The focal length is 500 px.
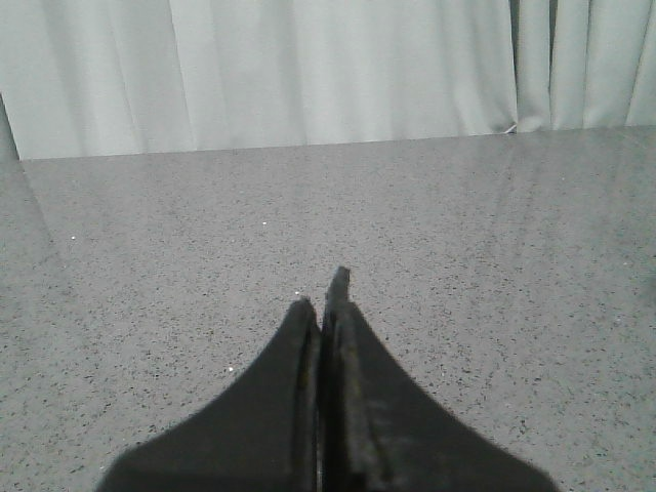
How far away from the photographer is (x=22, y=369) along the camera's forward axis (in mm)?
388

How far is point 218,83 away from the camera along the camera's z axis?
778 millimetres

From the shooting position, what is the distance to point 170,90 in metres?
0.789

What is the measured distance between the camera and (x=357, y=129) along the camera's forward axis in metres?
0.827

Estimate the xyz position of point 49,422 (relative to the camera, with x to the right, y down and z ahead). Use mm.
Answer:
(-187, 133, 339)

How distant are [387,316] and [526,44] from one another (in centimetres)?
54.3

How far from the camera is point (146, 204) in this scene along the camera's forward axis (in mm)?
655

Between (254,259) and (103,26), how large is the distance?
477mm

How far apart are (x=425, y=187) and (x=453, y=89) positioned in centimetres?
23.2

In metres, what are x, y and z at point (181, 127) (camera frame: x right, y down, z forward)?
(-0.238, -0.155, 0.818)

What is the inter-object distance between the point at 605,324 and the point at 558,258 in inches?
3.88

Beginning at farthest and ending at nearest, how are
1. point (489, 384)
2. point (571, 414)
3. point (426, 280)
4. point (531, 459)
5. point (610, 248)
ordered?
point (610, 248), point (426, 280), point (489, 384), point (571, 414), point (531, 459)

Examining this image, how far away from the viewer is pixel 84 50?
766 mm

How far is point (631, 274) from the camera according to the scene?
0.453m

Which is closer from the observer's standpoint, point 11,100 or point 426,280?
point 426,280

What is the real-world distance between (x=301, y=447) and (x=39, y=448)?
0.332 meters

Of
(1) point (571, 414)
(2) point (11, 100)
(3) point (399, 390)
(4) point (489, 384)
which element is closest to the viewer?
(3) point (399, 390)

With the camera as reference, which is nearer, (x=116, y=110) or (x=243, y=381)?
(x=243, y=381)

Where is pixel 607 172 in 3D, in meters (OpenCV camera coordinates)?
(0.363, -0.066, 0.660)

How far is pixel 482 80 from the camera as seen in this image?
0.793 metres

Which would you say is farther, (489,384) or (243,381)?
(489,384)

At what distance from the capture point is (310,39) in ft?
2.524

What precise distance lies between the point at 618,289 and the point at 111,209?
0.571 metres
